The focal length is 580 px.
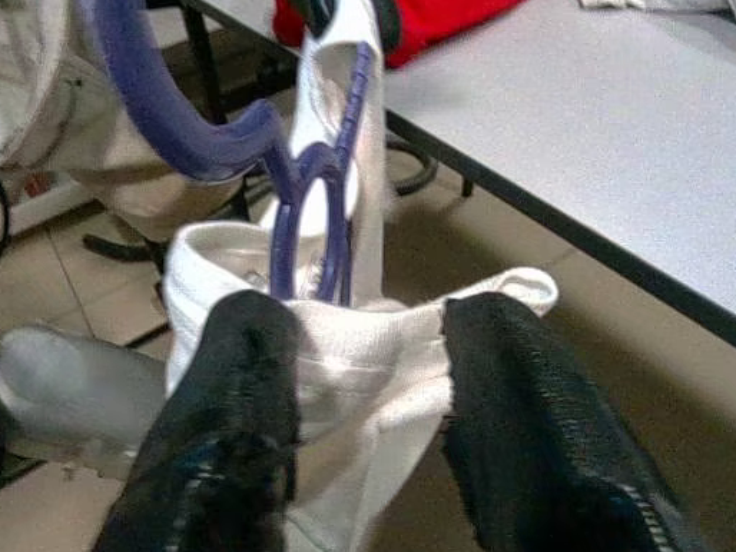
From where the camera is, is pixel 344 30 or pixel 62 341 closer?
pixel 344 30

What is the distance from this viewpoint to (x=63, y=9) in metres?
0.588

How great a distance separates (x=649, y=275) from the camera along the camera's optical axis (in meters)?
0.287

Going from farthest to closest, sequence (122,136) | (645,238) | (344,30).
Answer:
(122,136) → (645,238) → (344,30)

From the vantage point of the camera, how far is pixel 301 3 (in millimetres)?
199

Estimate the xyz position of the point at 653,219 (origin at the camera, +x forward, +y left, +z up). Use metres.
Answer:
(0.300, -0.146, 0.029)

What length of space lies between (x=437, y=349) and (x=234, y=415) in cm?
5.0

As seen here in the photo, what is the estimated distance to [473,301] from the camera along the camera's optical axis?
3.61 inches

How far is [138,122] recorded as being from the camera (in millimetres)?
60

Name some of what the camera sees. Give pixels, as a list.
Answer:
- purple hanger [141, 76]

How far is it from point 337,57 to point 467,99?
0.755 feet

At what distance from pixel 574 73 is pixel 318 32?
0.282 meters

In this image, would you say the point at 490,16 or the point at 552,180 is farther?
the point at 490,16

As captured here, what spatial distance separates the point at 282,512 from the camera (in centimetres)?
7.1

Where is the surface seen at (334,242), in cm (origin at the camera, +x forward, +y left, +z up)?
(14.7, 0.9, 0.9)

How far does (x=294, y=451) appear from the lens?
0.238ft

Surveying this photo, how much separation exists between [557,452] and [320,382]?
46mm

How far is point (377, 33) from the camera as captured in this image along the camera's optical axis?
192 mm
